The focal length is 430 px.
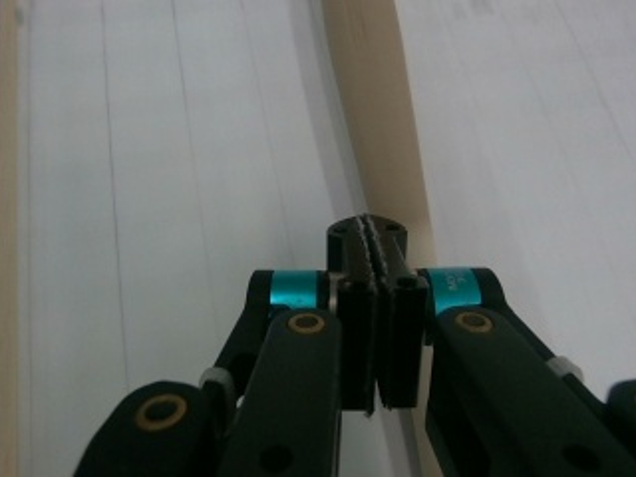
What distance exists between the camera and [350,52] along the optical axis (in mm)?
142

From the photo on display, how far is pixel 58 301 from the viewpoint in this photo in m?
0.113

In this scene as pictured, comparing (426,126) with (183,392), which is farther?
(426,126)

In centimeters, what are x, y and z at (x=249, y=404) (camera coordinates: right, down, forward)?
(-0.8, 2.0, 5.1)

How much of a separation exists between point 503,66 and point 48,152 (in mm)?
151

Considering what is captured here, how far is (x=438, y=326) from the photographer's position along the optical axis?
2.62 inches

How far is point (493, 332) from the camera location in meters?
0.063

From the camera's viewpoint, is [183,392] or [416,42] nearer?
[183,392]

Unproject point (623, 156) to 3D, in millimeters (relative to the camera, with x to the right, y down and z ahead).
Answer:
(102, -28, 143)

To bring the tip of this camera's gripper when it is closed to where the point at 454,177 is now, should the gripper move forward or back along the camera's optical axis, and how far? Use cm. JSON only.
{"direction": "forward", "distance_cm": 2.3}

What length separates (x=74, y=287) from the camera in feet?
0.377

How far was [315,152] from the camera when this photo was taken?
0.440 feet

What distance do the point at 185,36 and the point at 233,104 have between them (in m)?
0.032

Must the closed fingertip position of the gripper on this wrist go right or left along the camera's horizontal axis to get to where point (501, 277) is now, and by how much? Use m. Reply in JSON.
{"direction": "right", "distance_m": 0.045}

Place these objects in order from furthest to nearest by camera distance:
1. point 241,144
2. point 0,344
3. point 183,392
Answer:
point 241,144
point 0,344
point 183,392

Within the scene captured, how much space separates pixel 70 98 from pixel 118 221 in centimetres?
4.5

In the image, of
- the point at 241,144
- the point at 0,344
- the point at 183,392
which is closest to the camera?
the point at 183,392

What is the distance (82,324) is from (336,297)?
0.076 metres

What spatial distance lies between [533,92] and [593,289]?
0.069 metres

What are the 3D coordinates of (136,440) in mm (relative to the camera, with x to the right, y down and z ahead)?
(-21, 23, 49)

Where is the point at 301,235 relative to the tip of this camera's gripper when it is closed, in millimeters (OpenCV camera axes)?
(-14, -7, 12)

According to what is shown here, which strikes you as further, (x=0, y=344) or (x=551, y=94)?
(x=551, y=94)

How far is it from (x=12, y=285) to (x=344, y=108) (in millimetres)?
108

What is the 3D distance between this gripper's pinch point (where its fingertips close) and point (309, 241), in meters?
0.017

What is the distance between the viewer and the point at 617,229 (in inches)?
5.27

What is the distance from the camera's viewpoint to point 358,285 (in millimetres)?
73

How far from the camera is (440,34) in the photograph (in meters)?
0.154
